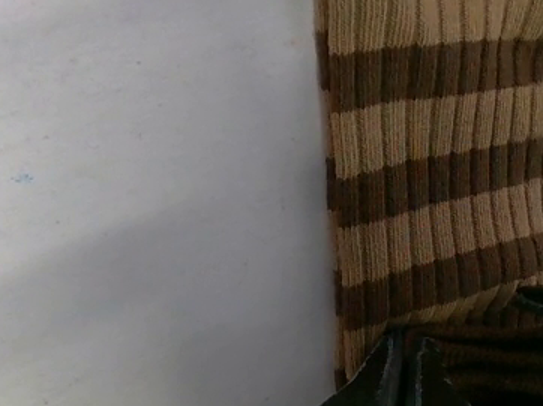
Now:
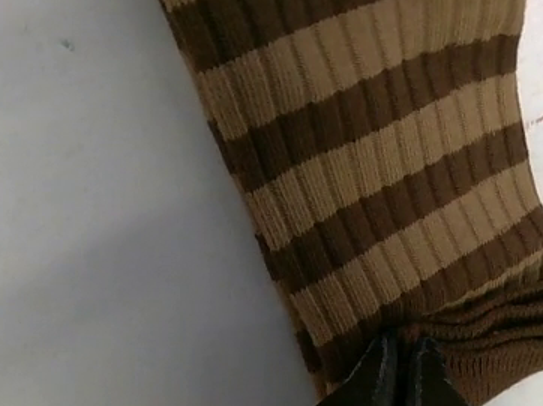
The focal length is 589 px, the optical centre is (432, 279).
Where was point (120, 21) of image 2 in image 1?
out of view
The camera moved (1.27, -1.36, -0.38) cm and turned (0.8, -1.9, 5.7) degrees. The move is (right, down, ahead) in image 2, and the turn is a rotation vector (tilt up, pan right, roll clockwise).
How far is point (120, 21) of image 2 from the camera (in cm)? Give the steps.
Same point in image 1: out of view, so can't triangulate
Depth ≈ 9.9 cm
